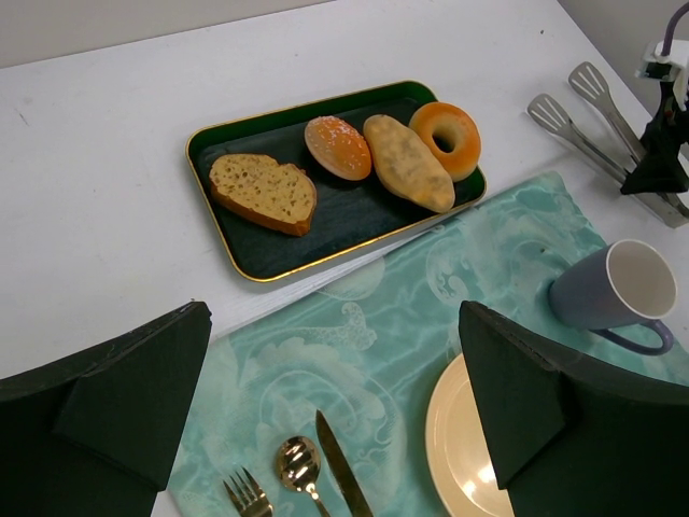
Estimate how far from the lens pixel (115, 433) is. Reply in plain English. 95 mm, roughly.
Checking: how far is pixel (467, 232) from my camera right now? Reply in plain English. The depth is 484 mm.
I'd like the distance from the camera to pixel (326, 71). Reply in plain English. That's 529 mm.
Please tell me the depth of pixel (115, 428) as seen from the camera. Reply in plain English. Maybe 95 mm.
Check whether the distance from the camera to pixel (649, 360) exceeds 800 mm. Write 1 for yes and 0 for no. 0
Range to pixel (615, 263)? Reply in plain English. Somewhere near 432 mm.
Say how far pixel (615, 263) is from pixel (115, 428). Reply in plain English. Somewhere around 473 mm.
